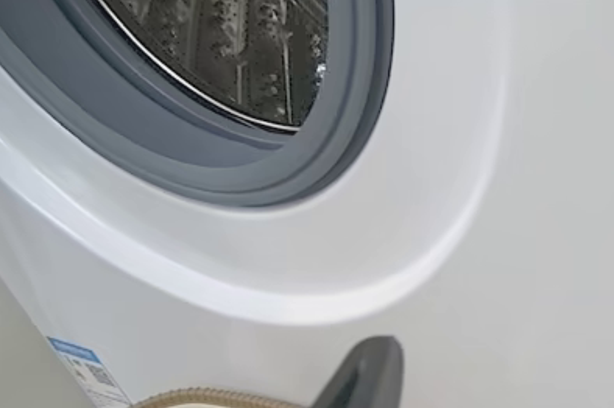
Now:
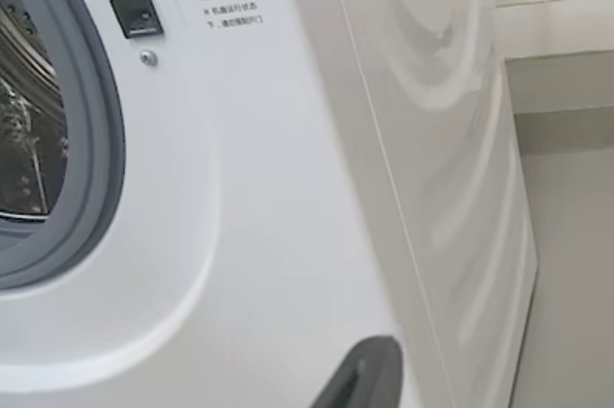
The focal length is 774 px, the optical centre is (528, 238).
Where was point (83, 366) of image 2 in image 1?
[310, 300]
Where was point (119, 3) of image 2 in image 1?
out of view
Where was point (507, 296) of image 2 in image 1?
out of view
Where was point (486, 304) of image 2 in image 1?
out of view
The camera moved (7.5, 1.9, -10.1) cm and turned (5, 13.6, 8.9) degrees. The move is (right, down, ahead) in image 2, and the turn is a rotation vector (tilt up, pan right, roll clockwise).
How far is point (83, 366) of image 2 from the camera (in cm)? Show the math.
Match in image 1: (310, 300)
Lens distortion: small
Corrected for the turn = (310, 300) rotated by (-5, -13.6, -8.9) degrees = (109, 431)
Shift in y = 431 - 366 = 65 px
Pixels from centre = 431 - 238 = 193 px
Depth = (focal length * move down - pixels from centre * move ahead) / shift = (774 * 1.9 - 193 * (-10.1)) / 65 = (1470.6 - (-1949.3)) / 65 = 3419.9 / 65 = 52.6 cm
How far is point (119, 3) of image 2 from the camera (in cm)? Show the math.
Match in image 1: out of view, so can't triangulate
Depth ≈ 38.5 cm
